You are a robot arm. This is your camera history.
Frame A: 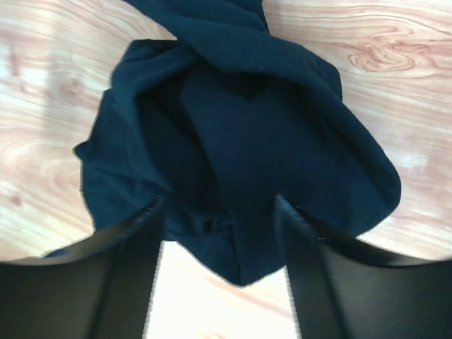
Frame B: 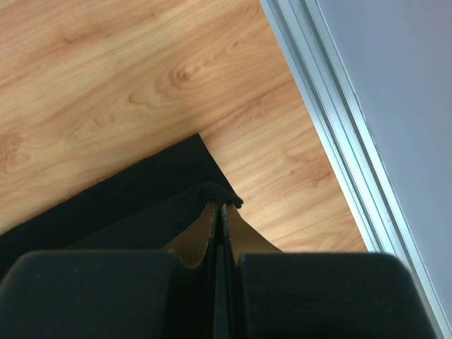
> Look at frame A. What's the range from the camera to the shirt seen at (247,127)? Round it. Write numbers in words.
Six inches.
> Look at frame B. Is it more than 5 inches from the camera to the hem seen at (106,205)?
Yes.
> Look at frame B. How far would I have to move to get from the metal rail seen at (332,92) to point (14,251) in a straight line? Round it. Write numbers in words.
Twelve inches.
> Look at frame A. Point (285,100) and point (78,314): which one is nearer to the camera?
Point (78,314).
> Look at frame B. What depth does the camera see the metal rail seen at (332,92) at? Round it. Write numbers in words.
Ten inches.
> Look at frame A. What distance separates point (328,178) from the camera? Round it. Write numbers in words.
Seven inches.
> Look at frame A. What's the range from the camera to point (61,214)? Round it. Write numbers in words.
Thirteen inches.
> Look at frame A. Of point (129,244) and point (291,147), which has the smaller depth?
Point (129,244).
